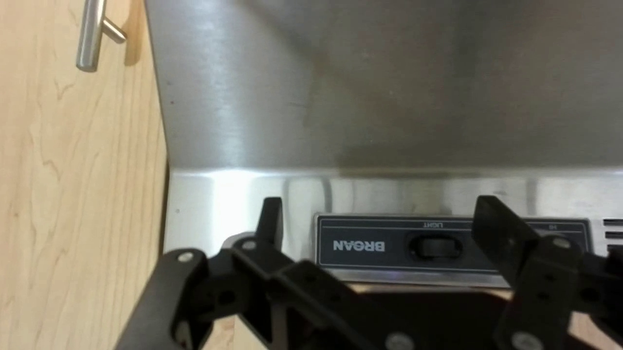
### Of point [419, 23] and the brushed-steel hood at pixel [340, 97], which one is farther from the camera? Answer in a sentence.
Of the brushed-steel hood at pixel [340, 97] and point [419, 23], the more remote from the camera is the brushed-steel hood at pixel [340, 97].

### Need to know if point [409, 85] is further from the camera than point [322, 182].
No

### What's the depth of point [360, 147] in this frame? Answer in a sentence.
Measured from the camera, point [360, 147] is 19.6 centimetres away.

### Looking at this photo, what's the depth of point [541, 172]? Answer in a sentence.
Along the camera's viewing axis, point [541, 172] is 19.8 centimetres out.

### From the camera, how far is point [338, 183]? Answer in a sentence.
The camera sees point [338, 183] at a depth of 21.4 centimetres.

